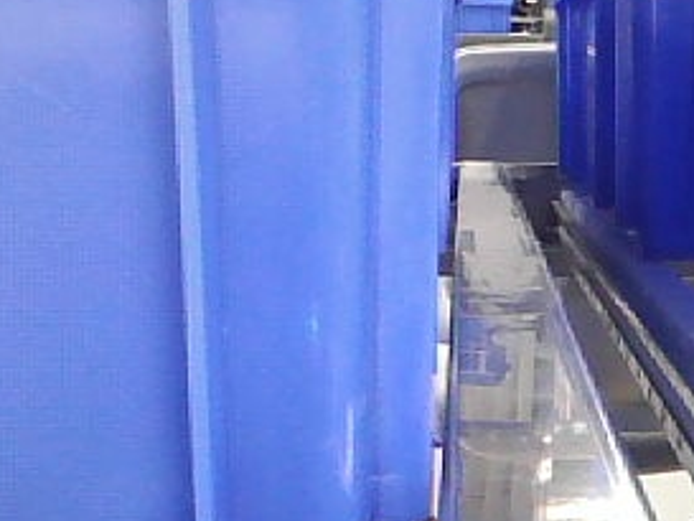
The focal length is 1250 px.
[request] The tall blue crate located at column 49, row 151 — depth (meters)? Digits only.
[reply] 0.211
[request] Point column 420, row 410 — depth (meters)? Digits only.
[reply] 0.236
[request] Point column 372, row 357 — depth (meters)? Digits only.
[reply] 0.227
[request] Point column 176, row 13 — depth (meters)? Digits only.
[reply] 0.197
